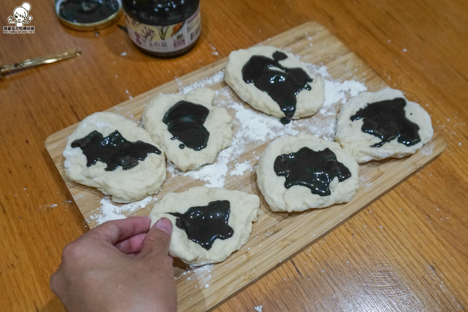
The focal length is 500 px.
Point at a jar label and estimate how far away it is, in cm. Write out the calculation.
Position in the image: (165, 34)
Opposite edges: (129, 36), (199, 32)
Apparent size = √((199 − 129)² + (36 − 32)²) = 70 px
True size ≈ 7.4 cm
Depth = focal length × true size ÷ apparent size = 500 × 7.4 ÷ 70 = 52.9 cm
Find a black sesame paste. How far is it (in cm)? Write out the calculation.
Position in the image: (113, 150)
Opposite edges: (71, 145), (159, 153)
Apparent size = √((159 − 71)² + (153 − 145)²) = 88 px
True size ≈ 8.3 cm
Depth = focal length × true size ÷ apparent size = 500 × 8.3 ÷ 88 = 47.2 cm
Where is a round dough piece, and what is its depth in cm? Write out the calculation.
Position in the image: (203, 198)
Opposite edges: (151, 222), (256, 217)
Apparent size = √((256 − 151)² + (222 − 217)²) = 105 px
True size ≈ 9.4 cm
Depth = focal length × true size ÷ apparent size = 500 × 9.4 ÷ 105 = 44.8 cm
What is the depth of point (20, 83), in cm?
54.9
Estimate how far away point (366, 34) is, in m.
0.624
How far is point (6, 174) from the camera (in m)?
0.490
